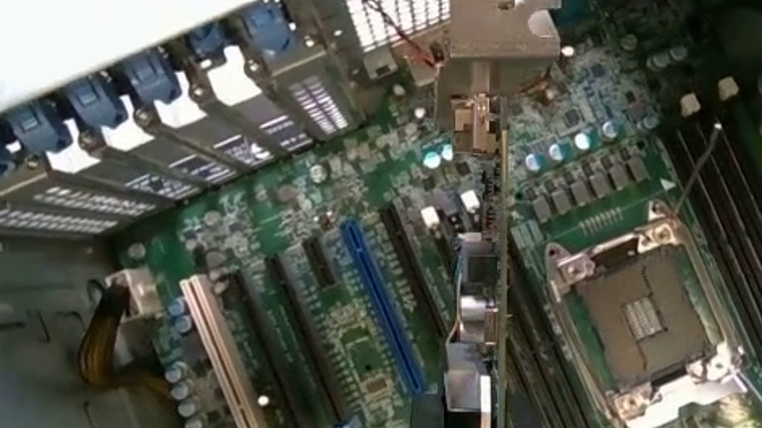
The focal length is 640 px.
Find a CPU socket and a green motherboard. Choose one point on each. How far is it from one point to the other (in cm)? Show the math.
CPU socket: pixel (638, 286), depth ≈ 31.1 cm
Green motherboard: pixel (591, 162), depth ≈ 31.6 cm
Offset in the image plane ≈ 6.5 cm
Depth offset = 31.6 - 31.1 = 0.5 cm
Total distance = √(offset in the image plane² + depth offset²) = √(6.5² + 0.5²) = 6.5 cm
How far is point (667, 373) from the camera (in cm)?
30.8
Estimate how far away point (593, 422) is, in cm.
30.9
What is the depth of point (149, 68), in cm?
19.7
